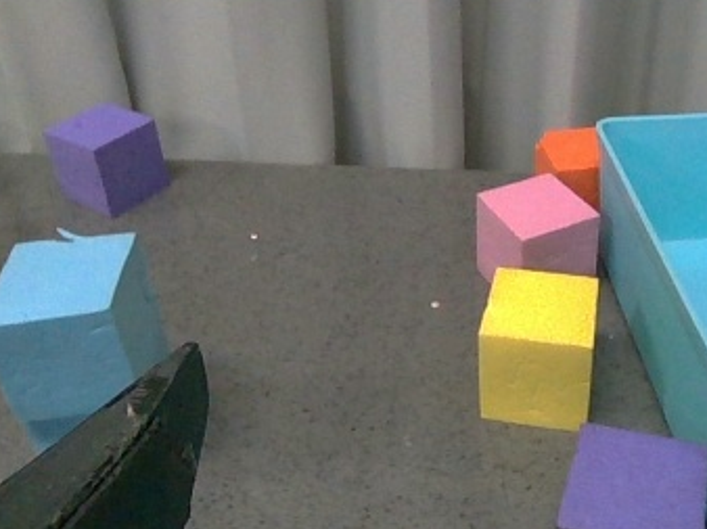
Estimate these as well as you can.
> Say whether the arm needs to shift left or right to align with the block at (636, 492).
Right.
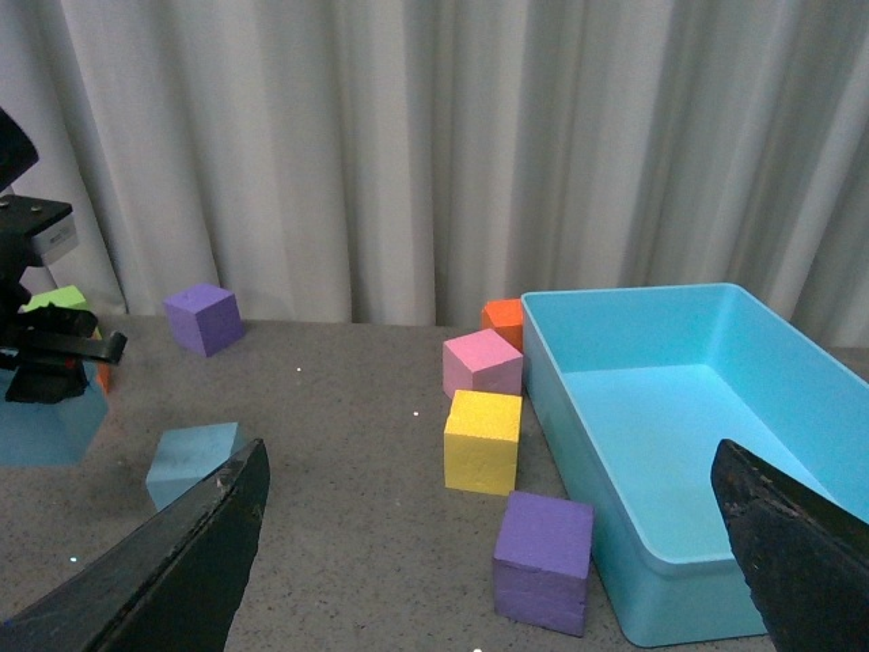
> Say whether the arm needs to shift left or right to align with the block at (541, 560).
Right.
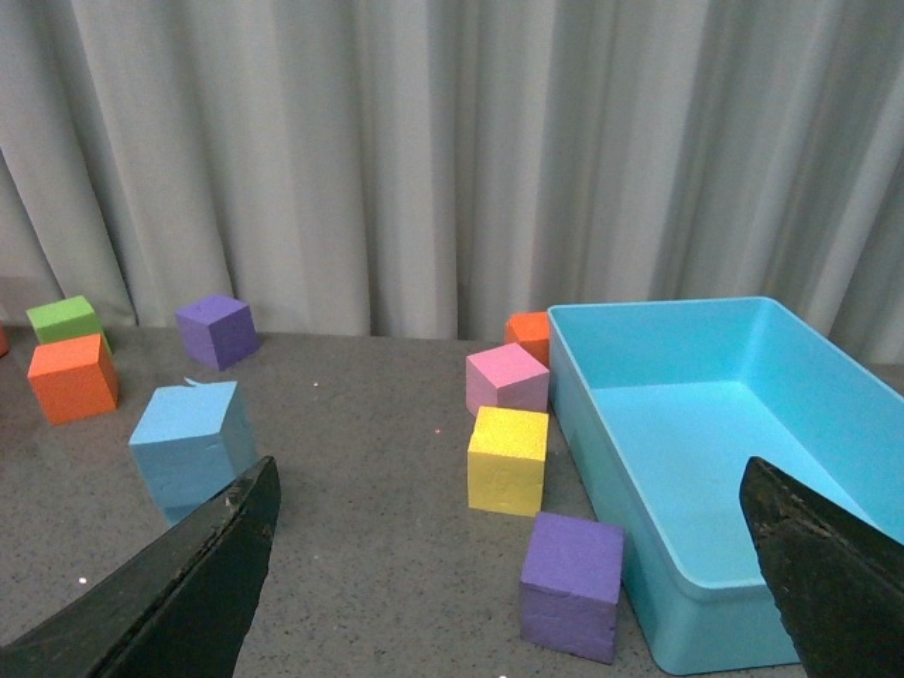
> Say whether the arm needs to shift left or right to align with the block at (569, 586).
Right.
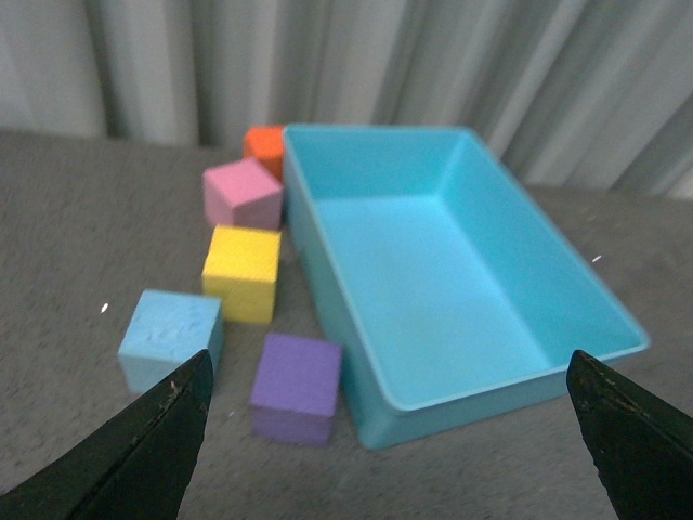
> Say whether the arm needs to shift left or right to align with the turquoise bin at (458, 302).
Right.
